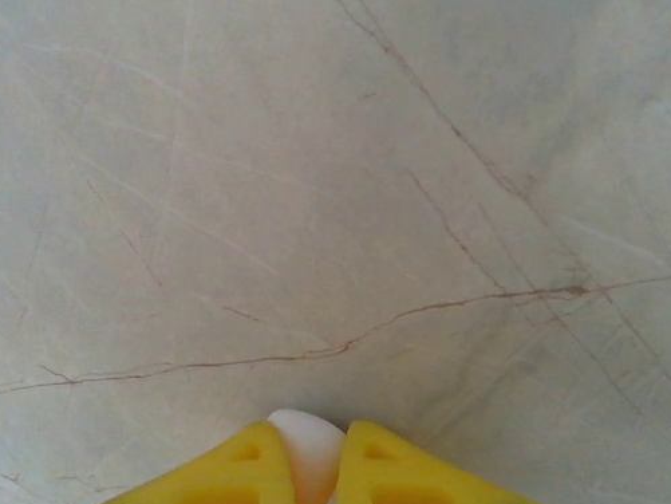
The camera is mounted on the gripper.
The estimated depth of the surface at 599,12 from the camera is 64 millimetres.
Relative to the camera, the surface at 284,186 sits at a depth of 80 millimetres.
In this image, the depth of the surface at 624,418 is roughly 83 millimetres.
distance from the surface at 50,341 to the surface at 166,384 is roughly 26 millimetres
The surface at 599,12 lies at a distance from the surface at 387,260 of about 42 millimetres.
